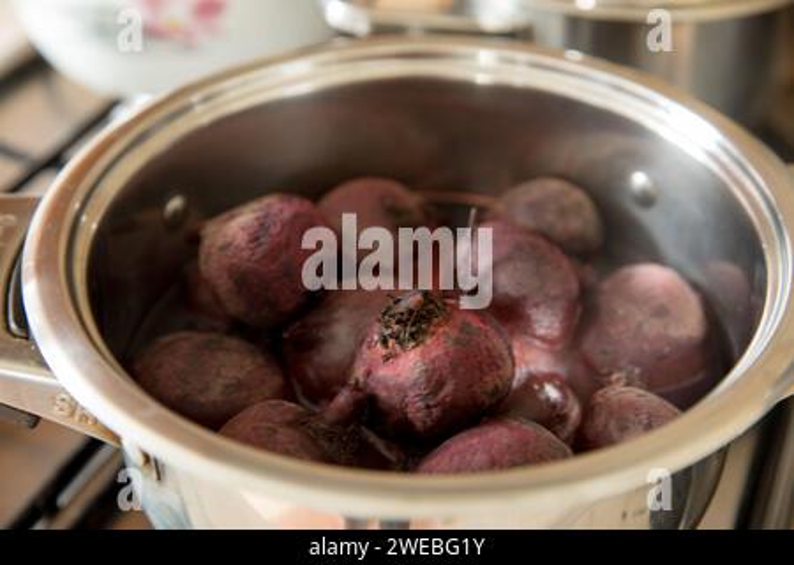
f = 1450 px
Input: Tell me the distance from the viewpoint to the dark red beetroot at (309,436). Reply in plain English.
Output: The range from the camera to the dark red beetroot at (309,436) is 539 mm.
